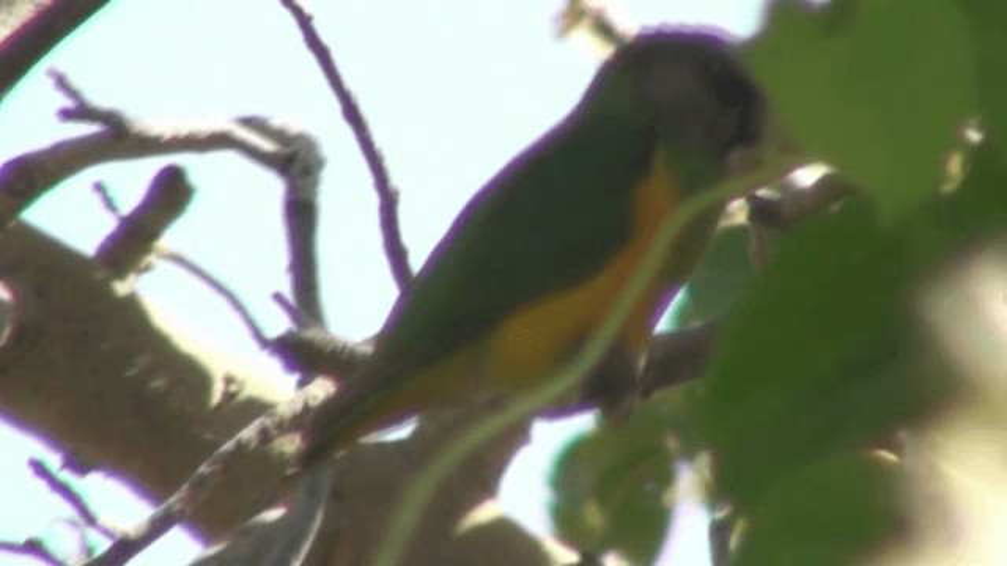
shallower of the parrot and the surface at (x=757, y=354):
the surface at (x=757, y=354)
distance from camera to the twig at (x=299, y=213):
782 millimeters
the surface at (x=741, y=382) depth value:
423 millimeters
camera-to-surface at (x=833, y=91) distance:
396 millimeters
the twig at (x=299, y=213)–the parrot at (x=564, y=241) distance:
97 millimeters
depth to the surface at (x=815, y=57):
397 millimeters
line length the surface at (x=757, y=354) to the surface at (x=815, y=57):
58 millimeters
